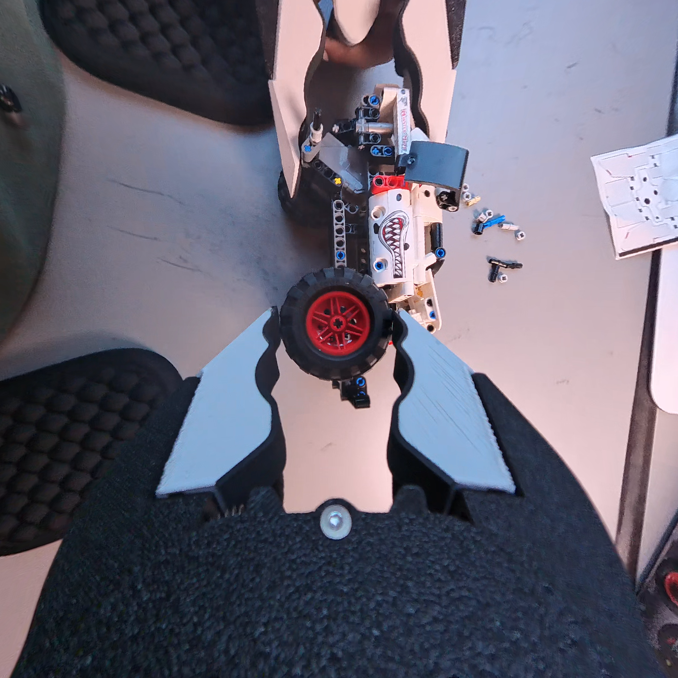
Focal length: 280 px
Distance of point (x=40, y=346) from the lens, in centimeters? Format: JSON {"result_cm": 22.4}
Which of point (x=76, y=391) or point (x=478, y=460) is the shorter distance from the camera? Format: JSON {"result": "point (x=478, y=460)"}
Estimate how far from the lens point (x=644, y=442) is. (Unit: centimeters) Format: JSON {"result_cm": 29.8}
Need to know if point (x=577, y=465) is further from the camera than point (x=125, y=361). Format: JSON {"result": true}
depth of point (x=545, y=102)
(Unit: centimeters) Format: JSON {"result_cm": 27.6}
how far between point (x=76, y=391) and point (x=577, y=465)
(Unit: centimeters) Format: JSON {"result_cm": 45.0}
